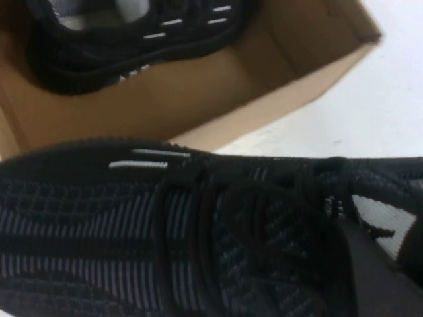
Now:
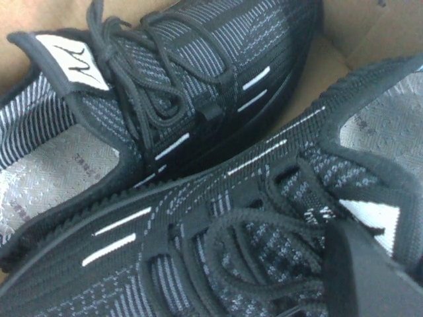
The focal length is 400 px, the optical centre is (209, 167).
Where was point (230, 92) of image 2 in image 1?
[208, 9]
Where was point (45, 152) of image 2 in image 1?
[82, 18]
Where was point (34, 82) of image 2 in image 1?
out of view
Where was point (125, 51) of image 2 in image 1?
out of view
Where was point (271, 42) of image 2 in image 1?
out of view
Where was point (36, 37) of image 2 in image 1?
out of view
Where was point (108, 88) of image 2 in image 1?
out of view
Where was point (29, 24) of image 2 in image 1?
out of view
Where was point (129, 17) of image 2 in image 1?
out of view
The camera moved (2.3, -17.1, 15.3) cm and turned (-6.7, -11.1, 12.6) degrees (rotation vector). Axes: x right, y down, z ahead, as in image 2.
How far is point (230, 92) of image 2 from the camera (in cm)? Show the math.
Match in image 1: (208, 9)
Lens distortion: small
With the camera's turn undone = (208, 9) rotated by (6.7, 11.1, -12.6) degrees = (245, -54)
Parallax in y = -54 - 92 = -146 px
Pixels from centre = -54 - 167 = -221 px
Depth = (focal length × move down - pixels from centre × move ahead) / parallax = (400 × (-17.1) - (-221) × 15.3) / (-146) = (-6840 - (-3381.3)) / (-146) = -3458.7 / (-146) = 23.7 cm
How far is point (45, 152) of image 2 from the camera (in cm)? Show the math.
Match in image 1: (82, 18)
Lens distortion: small
With the camera's turn undone = (82, 18) rotated by (6.7, 11.1, -12.6) degrees = (125, -5)
Parallax in y = -5 - 152 = -157 px
Pixels from centre = -5 - 167 = -172 px
Depth = (focal length × move down - pixels from centre × move ahead) / parallax = (400 × (-17.1) - (-172) × 15.3) / (-157) = (-6840 - (-2631.6)) / (-157) = -4208.4 / (-157) = 26.8 cm
